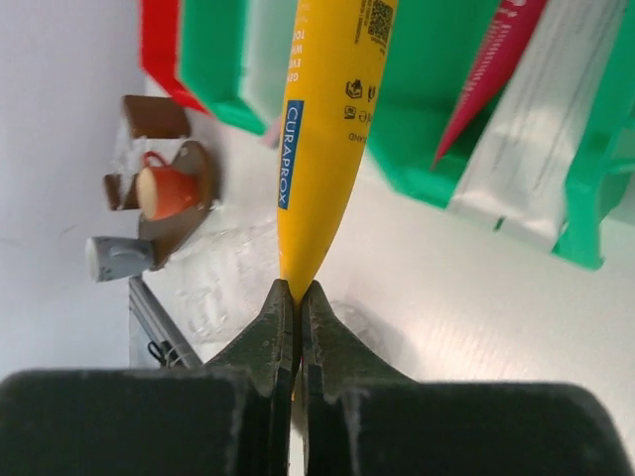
> What's the depth to the yellow tube at (325,130), in cm?
11.8 centimeters
> whats closer to the camera the spot at (216,266) or the spot at (460,342)
the spot at (460,342)
> In this picture, how far from the camera is the spot at (505,283), in cm?
25.9 centimeters
> What distance separates the yellow tube at (325,130) from the spot at (505,283), in cm?
18.7 centimeters
> Figure out whether the spot at (510,135) or the spot at (54,264) is nearer the camera.
the spot at (510,135)
> Guess how far the spot at (159,231) is from the lens. Report lengths in cm.
64.5 centimeters
> I want to know how far the spot at (591,40) is from the camera. Report lengths in cm.
15.6 centimeters
